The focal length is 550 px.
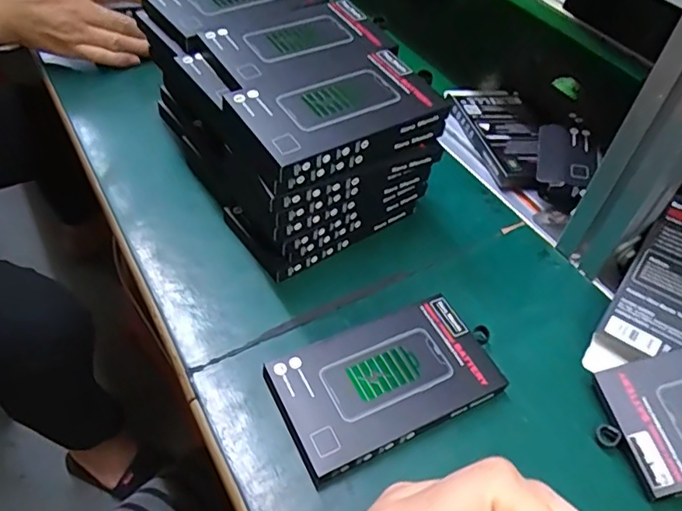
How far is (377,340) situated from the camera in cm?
35.5

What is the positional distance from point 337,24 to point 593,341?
0.980 feet

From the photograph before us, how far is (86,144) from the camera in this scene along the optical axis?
0.478 metres

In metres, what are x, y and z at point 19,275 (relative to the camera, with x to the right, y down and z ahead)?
(-0.410, 0.025, 0.702)

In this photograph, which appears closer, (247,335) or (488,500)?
(488,500)

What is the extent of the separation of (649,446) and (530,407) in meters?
0.068

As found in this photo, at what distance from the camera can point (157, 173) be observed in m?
0.484

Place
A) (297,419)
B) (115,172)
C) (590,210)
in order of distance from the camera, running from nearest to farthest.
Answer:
(297,419)
(590,210)
(115,172)

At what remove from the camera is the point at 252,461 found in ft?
1.025

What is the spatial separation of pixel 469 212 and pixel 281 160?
199 millimetres

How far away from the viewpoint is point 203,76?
408 mm

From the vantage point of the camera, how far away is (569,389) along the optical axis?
0.360 meters

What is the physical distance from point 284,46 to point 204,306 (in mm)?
198

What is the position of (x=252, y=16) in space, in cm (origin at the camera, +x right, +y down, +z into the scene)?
(-7.0, -18.7, 43.1)

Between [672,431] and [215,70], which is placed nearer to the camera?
[672,431]

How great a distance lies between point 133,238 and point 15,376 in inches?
18.43

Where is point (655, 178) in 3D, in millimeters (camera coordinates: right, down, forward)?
(201, -49, 351)

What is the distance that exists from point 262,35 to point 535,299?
11.21 inches

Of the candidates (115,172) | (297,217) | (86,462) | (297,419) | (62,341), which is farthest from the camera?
(86,462)

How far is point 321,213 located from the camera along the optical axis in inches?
14.85

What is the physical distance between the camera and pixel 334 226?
1.299 feet

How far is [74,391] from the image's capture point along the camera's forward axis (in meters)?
0.792

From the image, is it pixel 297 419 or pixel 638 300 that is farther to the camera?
pixel 638 300
